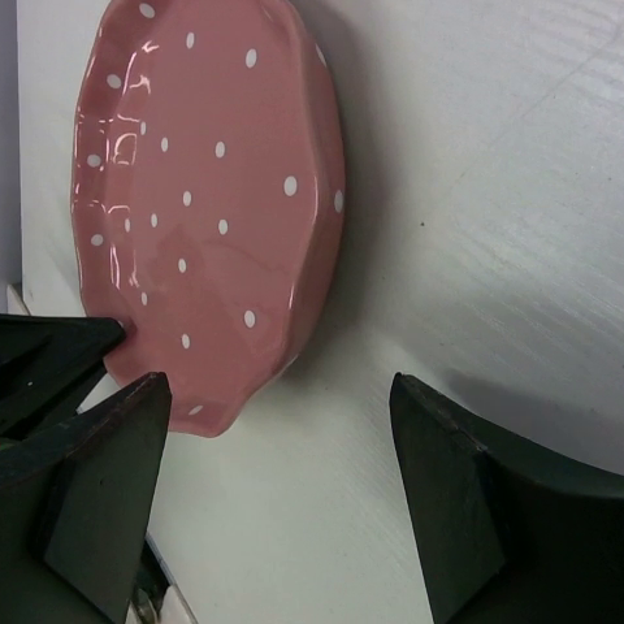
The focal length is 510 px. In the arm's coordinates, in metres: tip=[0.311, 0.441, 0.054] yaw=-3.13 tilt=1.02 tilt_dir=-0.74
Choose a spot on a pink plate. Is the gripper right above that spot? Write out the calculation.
Pink plate: at (208, 185)
Going straight down, the gripper lands at: (378, 350)
Gap right in the image ~ -0.079 m
Gap up in the image ~ 0.056 m
Image right, in the arm's axes = (cos(yaw), sin(yaw)) = (cos(-3.13), sin(-3.13)) = (-1.000, -0.012)
Image up, in the arm's axes = (-sin(yaw), cos(yaw)) = (0.012, -1.000)
Move = gap right * image right + gap up * image up = -0.079 * (-1.000, -0.012) + 0.056 * (0.012, -1.000) = (0.080, -0.055) m
Goal = tip + move = (0.311, 0.441) + (0.080, -0.055) = (0.391, 0.386) m
Distance to move = sqrt(0.080**2 + (-0.055)**2) = 0.097 m
Lined up (within 0.02 m)? 0.097 >= 0.02, so no
